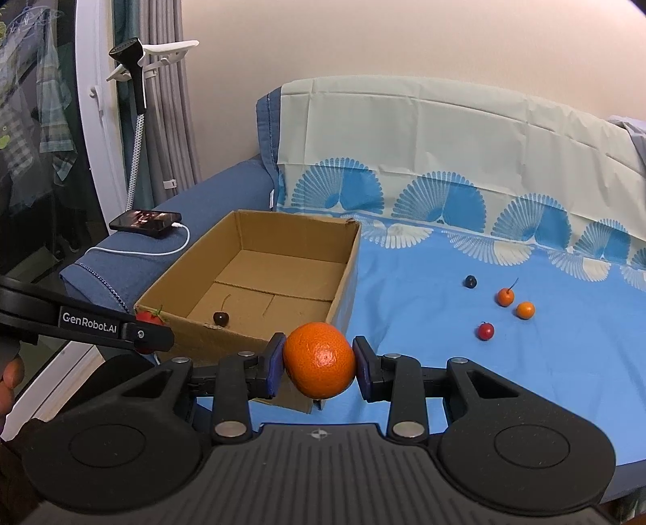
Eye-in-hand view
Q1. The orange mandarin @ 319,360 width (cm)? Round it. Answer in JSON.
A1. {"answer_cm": 3}

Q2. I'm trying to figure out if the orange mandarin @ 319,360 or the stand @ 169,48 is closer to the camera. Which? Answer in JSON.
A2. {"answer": "orange mandarin"}

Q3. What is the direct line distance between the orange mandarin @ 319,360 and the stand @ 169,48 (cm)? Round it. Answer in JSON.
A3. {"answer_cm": 94}

